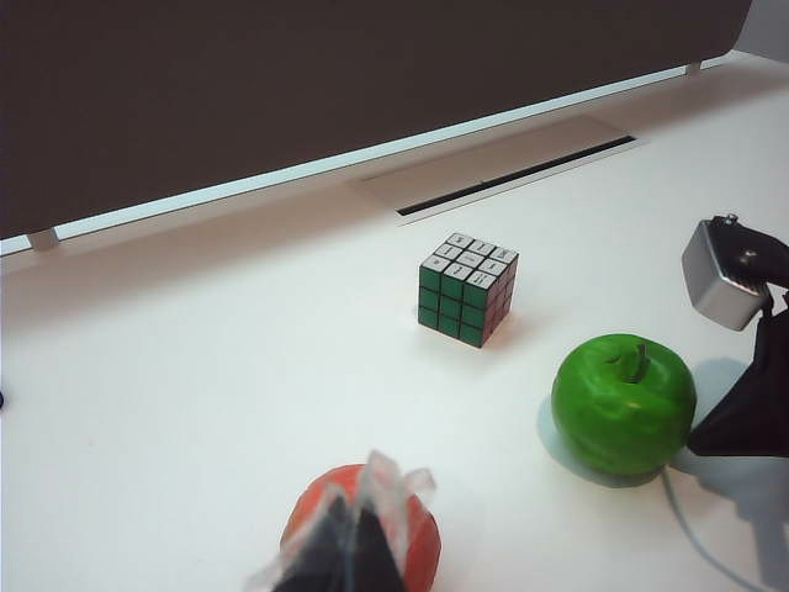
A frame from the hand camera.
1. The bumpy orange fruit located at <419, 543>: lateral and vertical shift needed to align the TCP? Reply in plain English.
Needs 0.6 inches right and 5.3 inches down to point at the bumpy orange fruit located at <419, 543>.
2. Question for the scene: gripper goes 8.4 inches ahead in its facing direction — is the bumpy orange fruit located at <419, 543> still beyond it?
no
